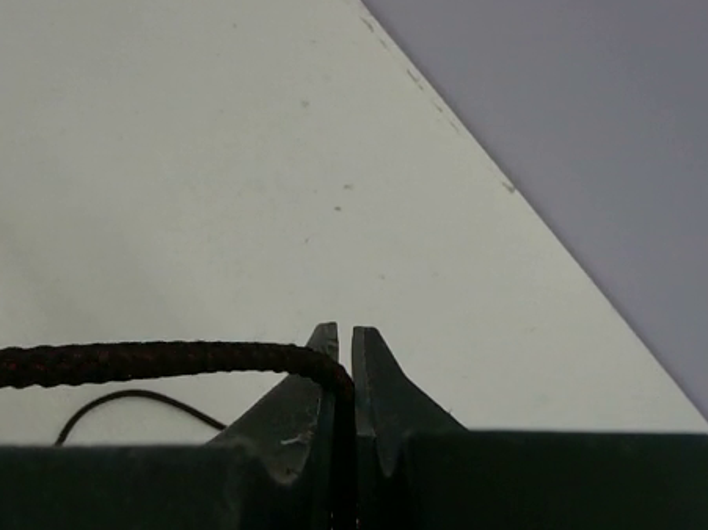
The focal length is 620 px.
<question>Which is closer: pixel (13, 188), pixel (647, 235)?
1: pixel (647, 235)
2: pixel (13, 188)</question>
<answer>2: pixel (13, 188)</answer>
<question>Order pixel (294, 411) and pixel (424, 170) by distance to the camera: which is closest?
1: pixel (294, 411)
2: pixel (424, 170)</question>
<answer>1: pixel (294, 411)</answer>
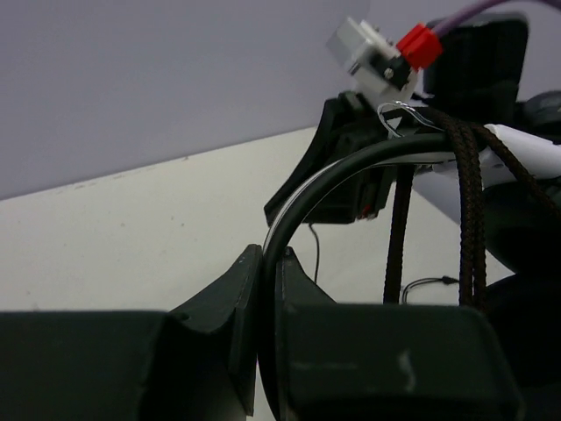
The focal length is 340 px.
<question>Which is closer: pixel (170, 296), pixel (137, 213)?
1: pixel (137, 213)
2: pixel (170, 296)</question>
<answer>2: pixel (170, 296)</answer>
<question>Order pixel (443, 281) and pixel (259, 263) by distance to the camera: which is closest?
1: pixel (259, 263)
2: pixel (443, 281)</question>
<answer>1: pixel (259, 263)</answer>
